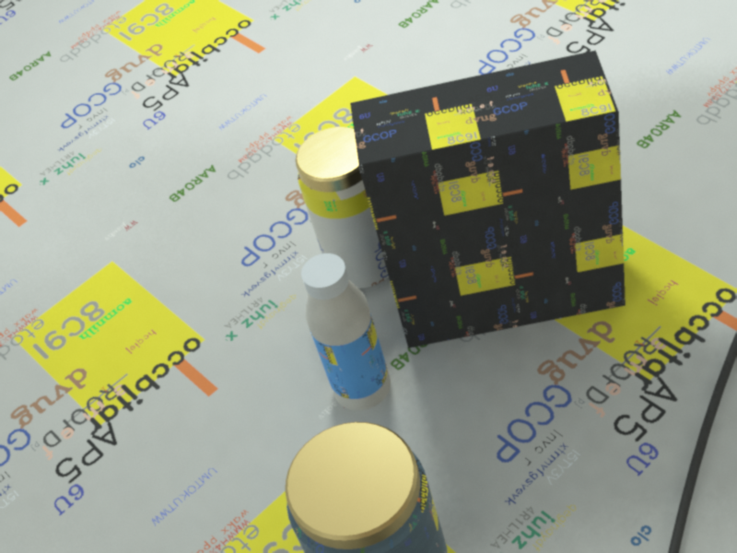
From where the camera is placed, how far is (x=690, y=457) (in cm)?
78.1

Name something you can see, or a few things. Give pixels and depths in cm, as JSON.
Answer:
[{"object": "box", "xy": [497, 197], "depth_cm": 77.3}]

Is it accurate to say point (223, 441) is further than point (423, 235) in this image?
Yes

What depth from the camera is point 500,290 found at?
33.29 inches

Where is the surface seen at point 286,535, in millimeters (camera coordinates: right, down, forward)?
(-57, 180, 802)

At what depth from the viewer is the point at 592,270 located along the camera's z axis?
0.839 metres

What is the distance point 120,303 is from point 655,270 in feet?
1.450

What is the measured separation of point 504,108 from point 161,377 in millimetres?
357

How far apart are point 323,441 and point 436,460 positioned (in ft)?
0.462

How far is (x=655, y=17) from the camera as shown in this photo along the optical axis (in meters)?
1.084

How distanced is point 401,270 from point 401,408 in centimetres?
10.8

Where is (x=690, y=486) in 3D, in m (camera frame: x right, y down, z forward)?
(0.213, 0.139, 0.761)

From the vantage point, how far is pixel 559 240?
811mm

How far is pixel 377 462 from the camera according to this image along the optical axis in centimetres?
68.6

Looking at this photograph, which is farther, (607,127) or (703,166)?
(703,166)

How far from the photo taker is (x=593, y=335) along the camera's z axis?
2.828ft

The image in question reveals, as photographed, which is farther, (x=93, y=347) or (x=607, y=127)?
(x=93, y=347)

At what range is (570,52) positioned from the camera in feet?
3.527
